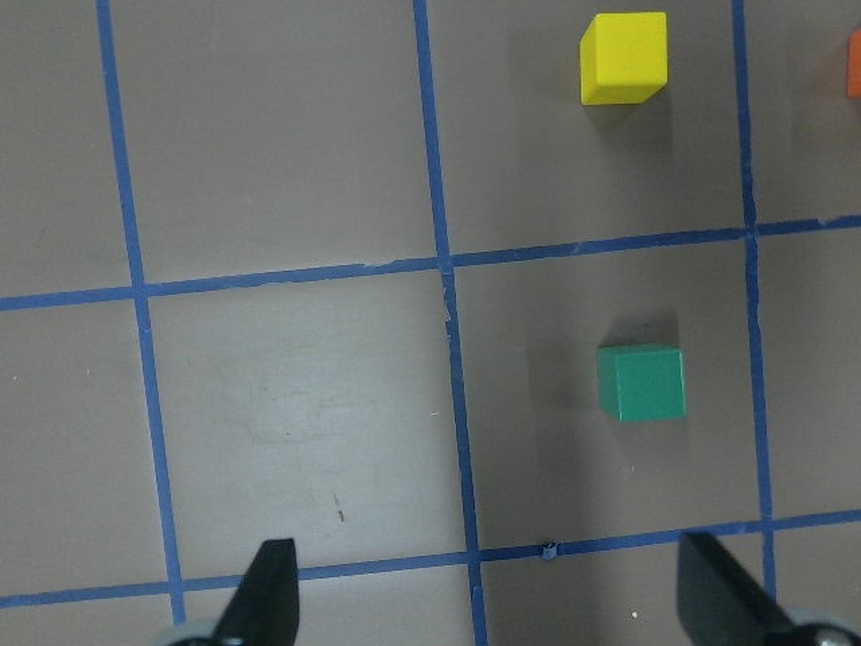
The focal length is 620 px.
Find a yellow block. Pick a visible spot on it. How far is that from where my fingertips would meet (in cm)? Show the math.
Where the fingertips would meet: at (482, 549), depth ≈ 16.0 cm
Yellow block: at (623, 58), depth ≈ 42.8 cm
Ahead = object depth - fingertip depth = 42.8 - 16.0 = 26.8 cm
Right of the fingertips ≈ 11.8 cm
Down from the fingertips ≈ -24.1 cm
Straight-line distance = sqrt(ahead^2 + right^2 + down^2) = sqrt(26.8^2 + 11.8^2 + (-24.1)^2) = 37.9 cm
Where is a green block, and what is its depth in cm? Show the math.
Location: (643, 384)
Edge pixels: (599, 385), (684, 380)
Apparent size = sqrt((684 - 599)^2 + (385 - 380)^2) = 85 px
True size ≈ 6.2 cm
Depth = focal length * true size / apparent size = 620 * 6.2 / 85 = 45.2 cm
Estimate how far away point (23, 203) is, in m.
0.476
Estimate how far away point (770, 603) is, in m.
0.113
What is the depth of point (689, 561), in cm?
13.8
